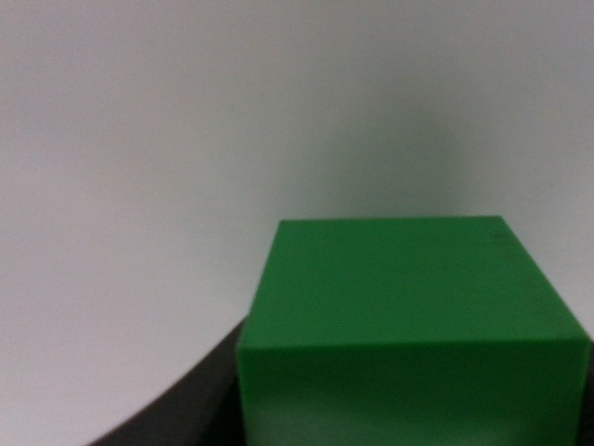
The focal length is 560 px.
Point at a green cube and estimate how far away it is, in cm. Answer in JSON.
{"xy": [408, 297], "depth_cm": 10.1}
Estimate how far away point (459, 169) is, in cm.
15.4
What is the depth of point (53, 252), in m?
0.154
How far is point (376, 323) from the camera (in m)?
0.092
